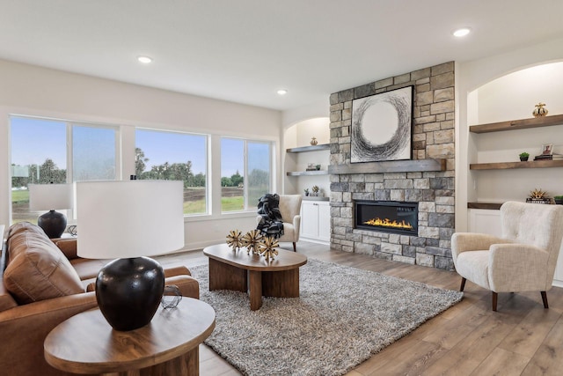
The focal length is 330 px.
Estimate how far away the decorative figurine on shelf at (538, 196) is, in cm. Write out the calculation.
Endpoints: (525, 199), (554, 201)
Real size ≈ 34.3 cm
Apparent size = √((554 − 525)² + (201 − 199)²) = 29 px
Distance = focal length × real size / apparent size = 330 × 34.3 / 29 = 390.3 cm
